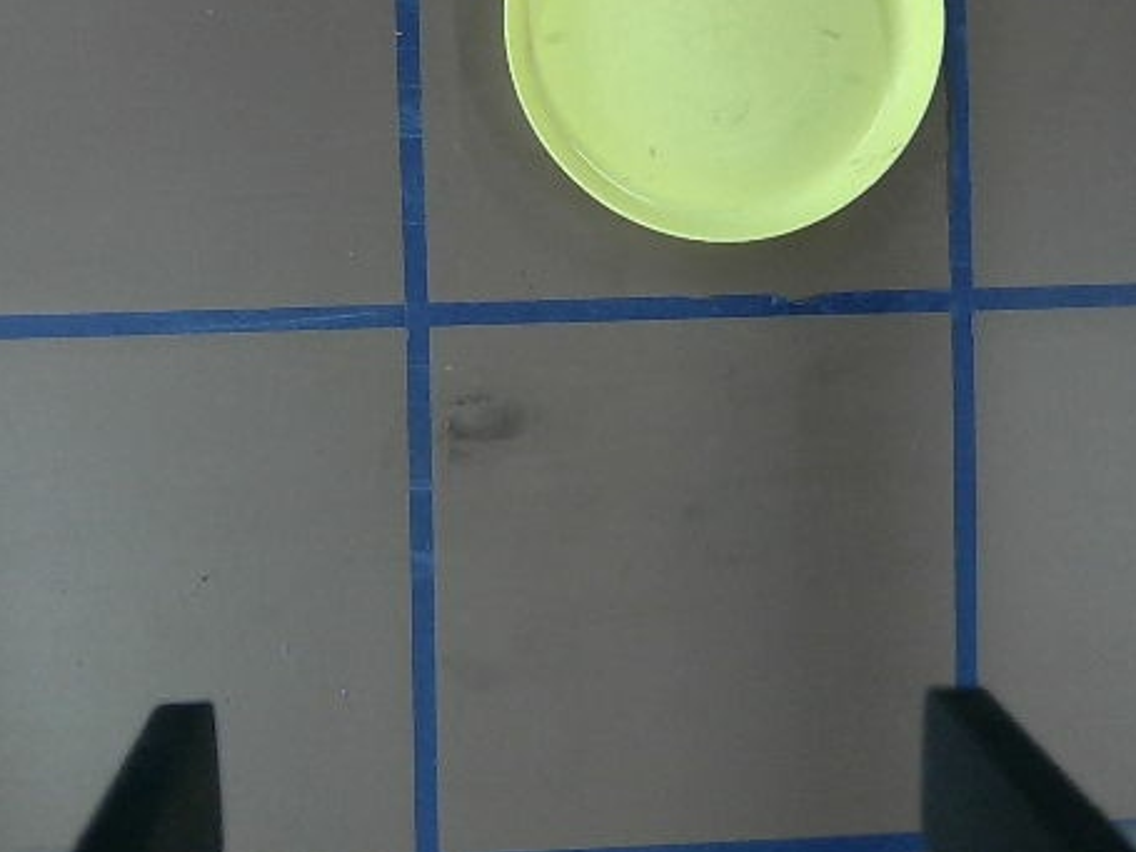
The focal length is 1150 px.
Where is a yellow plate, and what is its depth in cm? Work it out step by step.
Location: (722, 8)
Opposite edges: (505, 18), (942, 18)
Span in the image = 942 − 505 = 437 px
Real span ≈ 18.5 cm
Depth = focal length × real span ÷ span in the image = 1150 × 18.5 ÷ 437 = 48.7 cm
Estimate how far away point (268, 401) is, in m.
0.494
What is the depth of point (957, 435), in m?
0.508
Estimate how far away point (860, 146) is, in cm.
49.5
